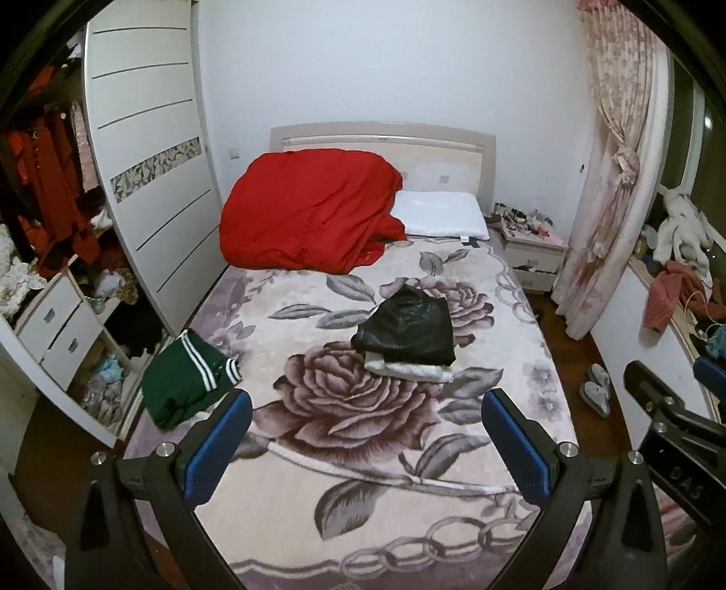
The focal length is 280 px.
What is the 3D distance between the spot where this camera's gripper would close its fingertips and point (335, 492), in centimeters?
57.2

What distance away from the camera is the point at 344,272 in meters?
1.144

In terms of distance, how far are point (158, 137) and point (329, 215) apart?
1129 millimetres

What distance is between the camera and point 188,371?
2.314 feet

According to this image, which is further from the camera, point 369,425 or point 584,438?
point 584,438

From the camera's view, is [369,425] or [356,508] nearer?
[356,508]

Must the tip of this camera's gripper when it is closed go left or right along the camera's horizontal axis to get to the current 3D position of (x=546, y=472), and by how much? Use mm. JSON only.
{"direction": "right", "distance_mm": 60}

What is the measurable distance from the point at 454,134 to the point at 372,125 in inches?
18.92

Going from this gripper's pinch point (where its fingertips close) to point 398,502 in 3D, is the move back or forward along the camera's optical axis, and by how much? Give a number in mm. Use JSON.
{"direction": "forward", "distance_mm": 389}

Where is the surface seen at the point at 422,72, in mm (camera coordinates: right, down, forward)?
(317, -1319, 1125)

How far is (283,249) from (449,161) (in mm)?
1077

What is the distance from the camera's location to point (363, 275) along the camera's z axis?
1153mm

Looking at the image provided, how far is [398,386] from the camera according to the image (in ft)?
2.513

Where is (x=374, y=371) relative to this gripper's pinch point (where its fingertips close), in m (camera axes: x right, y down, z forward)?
(0.024, 0.146, 0.644)

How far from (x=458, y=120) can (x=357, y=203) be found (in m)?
0.851

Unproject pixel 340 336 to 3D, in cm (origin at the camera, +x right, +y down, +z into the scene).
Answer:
(-8.5, 9.5, 90.8)

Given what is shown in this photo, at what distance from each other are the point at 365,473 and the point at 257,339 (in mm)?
560

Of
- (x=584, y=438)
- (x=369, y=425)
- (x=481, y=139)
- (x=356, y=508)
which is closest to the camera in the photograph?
(x=356, y=508)

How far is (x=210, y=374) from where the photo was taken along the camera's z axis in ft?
2.335

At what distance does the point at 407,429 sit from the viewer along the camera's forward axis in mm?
667

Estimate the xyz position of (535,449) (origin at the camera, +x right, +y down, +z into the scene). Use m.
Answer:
(0.061, 0.051, 0.076)

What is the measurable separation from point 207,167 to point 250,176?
622 millimetres

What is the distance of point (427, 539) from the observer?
0.447 meters

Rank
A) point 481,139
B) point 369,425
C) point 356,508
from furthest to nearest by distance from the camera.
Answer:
point 481,139
point 369,425
point 356,508

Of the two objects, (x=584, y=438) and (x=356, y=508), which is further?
(x=584, y=438)

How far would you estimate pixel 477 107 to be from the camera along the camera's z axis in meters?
1.218

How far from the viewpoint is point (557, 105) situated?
1073 mm
